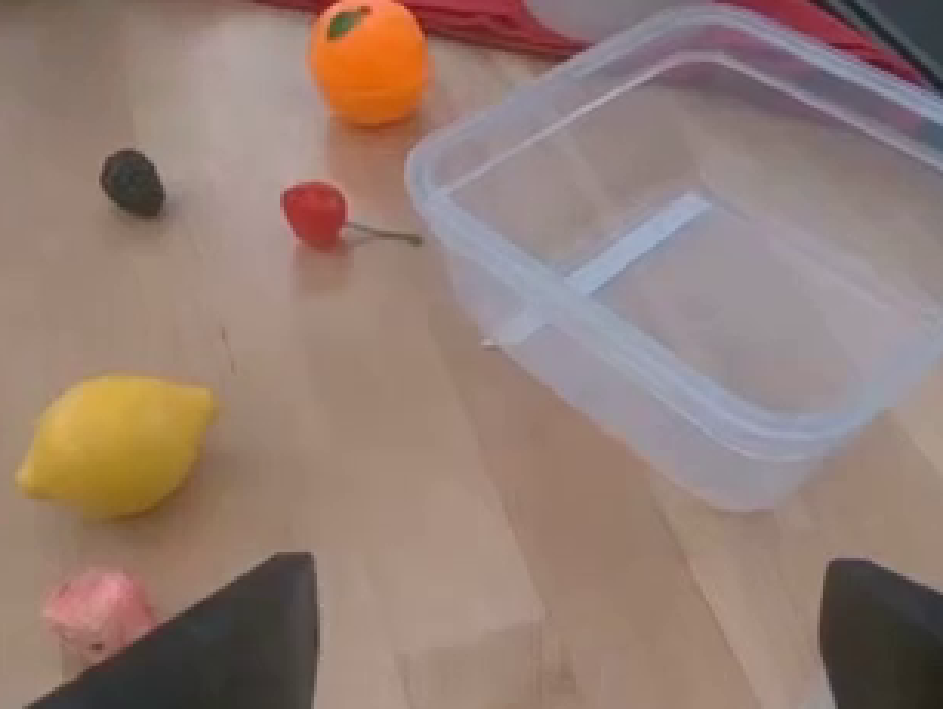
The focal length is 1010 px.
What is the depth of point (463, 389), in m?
0.358
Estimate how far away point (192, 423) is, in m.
0.313
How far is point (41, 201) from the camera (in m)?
0.427
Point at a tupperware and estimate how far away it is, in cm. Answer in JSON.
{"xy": [744, 241], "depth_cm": 40.5}
